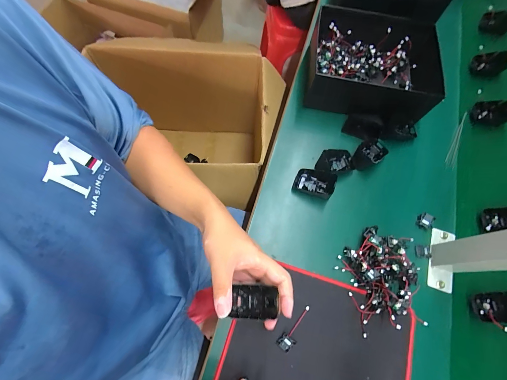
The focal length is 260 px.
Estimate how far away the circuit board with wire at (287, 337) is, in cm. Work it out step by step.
Opposite edges: (310, 308), (277, 345)
Physical size ≈ 7.4 cm
Size in pixels = √((310 - 277)² + (345 - 308)²) = 50 px
Distance = focal length · physical size / size in pixels = 260 · 7.4 / 50 = 38.5 cm
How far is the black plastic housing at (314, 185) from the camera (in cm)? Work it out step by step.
Opposite edges: (295, 176), (334, 188)
Physical size ≈ 7.3 cm
Size in pixels = √((334 - 295)² + (188 - 176)²) = 41 px
Distance = focal length · physical size / size in pixels = 260 · 7.3 / 41 = 46.3 cm
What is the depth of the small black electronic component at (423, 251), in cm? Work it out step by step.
Opposite edges: (414, 251), (430, 251)
Physical size ≈ 2.6 cm
Size in pixels = 430 - 414 = 16 px
Distance = focal length · physical size / size in pixels = 260 · 2.6 / 16 = 42.2 cm
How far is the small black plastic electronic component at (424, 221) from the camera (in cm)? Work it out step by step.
Opposite edges: (416, 217), (433, 224)
Physical size ≈ 3.0 cm
Size in pixels = √((433 - 416)² + (224 - 217)²) = 18 px
Distance = focal length · physical size / size in pixels = 260 · 3.0 / 18 = 43.3 cm
